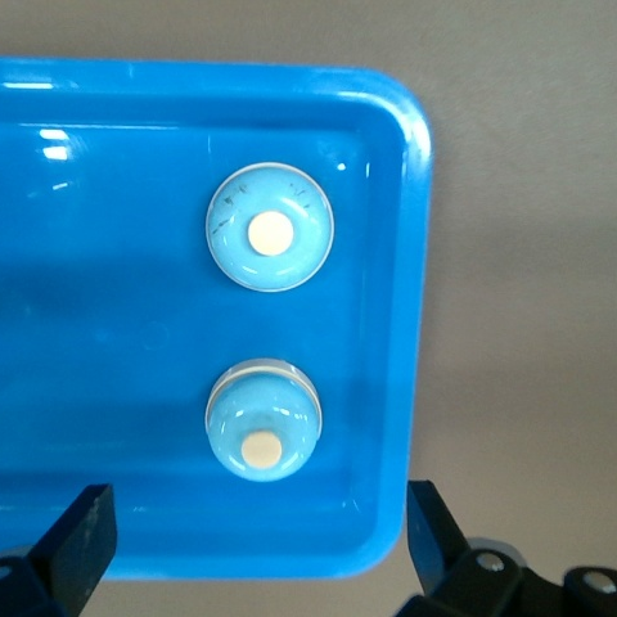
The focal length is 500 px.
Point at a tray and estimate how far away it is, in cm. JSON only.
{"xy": [75, 172], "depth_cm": 25.2}
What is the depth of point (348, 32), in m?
0.243
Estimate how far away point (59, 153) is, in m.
0.250
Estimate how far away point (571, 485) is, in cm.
30.2
